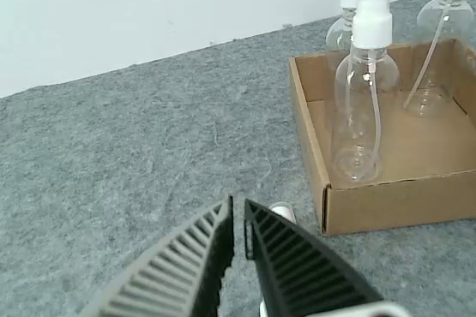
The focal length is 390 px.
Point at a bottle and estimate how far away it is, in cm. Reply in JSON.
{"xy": [444, 19], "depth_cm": 27.5}
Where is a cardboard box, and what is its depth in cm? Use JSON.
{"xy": [475, 161], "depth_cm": 27.3}
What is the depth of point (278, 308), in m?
0.085
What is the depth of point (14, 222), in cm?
27.2
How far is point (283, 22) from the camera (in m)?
0.443
